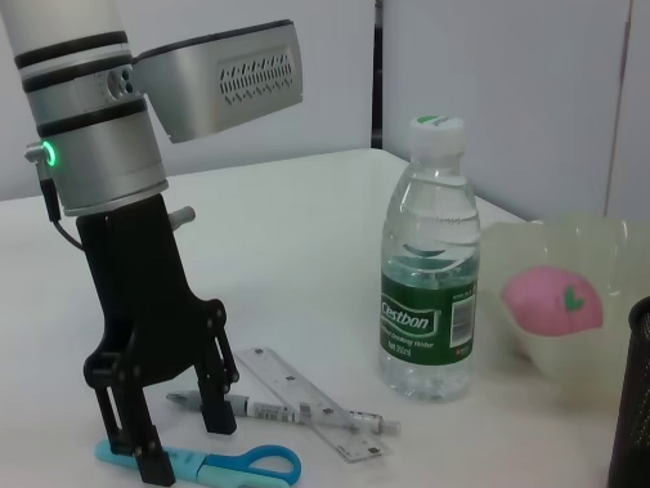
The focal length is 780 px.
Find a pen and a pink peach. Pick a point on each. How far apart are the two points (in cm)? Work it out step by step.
Pen: at (272, 411), depth: about 48.7 cm
Pink peach: at (554, 300), depth: about 51.7 cm
Gap across the image: about 19.8 cm
Depth gap = 51.7 - 48.7 = 3.0 cm
Total distance = sqrt(gap across the image^2 + depth gap^2) = sqrt(19.8^2 + 3.0^2) = 20.0 cm
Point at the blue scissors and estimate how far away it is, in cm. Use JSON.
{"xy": [238, 471], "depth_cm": 43.6}
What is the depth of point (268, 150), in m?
1.019
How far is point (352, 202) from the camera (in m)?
0.861
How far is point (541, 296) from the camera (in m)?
0.521
